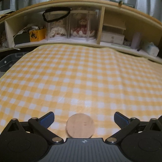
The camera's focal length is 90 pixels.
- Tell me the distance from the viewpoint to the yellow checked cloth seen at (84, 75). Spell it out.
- Thirty-five centimetres.
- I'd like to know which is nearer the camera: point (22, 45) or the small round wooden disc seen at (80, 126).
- The small round wooden disc seen at (80, 126).
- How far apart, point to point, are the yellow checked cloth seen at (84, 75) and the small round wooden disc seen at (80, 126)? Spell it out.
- Twenty centimetres.
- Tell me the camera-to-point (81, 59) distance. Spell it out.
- Forty-two centimetres.
